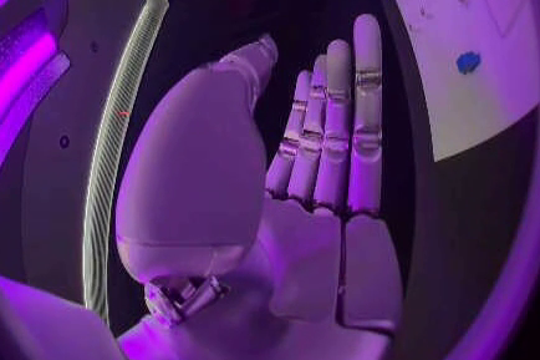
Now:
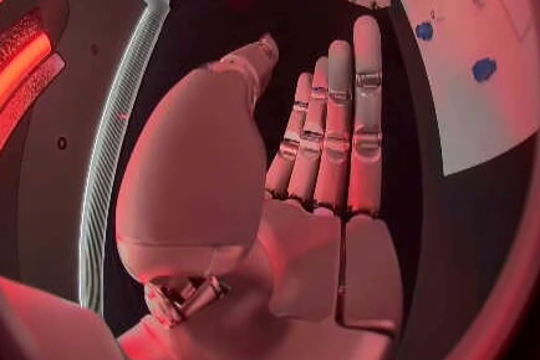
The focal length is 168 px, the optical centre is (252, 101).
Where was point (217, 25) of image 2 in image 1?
[216, 21]
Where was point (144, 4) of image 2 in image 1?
[143, 1]
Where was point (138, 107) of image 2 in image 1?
[139, 106]
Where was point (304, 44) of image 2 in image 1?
[302, 39]
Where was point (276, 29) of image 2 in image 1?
[275, 29]
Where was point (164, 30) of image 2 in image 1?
[163, 27]
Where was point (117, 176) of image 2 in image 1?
[119, 174]
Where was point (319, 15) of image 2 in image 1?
[316, 11]
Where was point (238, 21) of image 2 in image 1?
[237, 18]
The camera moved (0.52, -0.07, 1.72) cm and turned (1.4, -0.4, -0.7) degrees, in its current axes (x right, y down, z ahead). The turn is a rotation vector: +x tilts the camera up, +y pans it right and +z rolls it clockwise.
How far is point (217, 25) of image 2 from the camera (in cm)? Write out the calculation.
Match in image 1: (216, 21)
Lens distortion: too large to triangulate
Depth ≈ 95.1 cm
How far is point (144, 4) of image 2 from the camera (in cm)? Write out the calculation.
Match in image 1: (143, 1)
Lens distortion: too large to triangulate
Depth ≈ 126.8 cm
